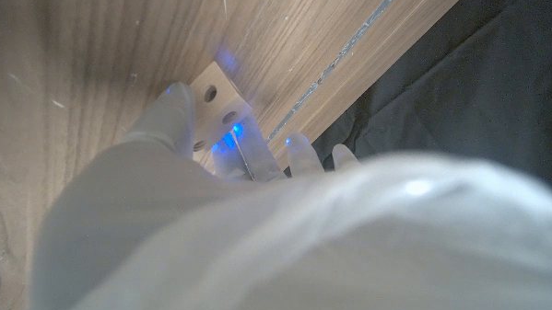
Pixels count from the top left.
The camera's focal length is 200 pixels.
The photo places the spot at 174,34 at a depth of 109 mm.
Measured from the camera, the spot at 320,17 is 175 mm away.
The distance between the lens and the spot at 510,116 is 384 mm.
The spot at 320,17 and the spot at 75,98 are 176 mm apart.
Seen from the camera, the spot at 451,80 lies at a depth of 419 mm.
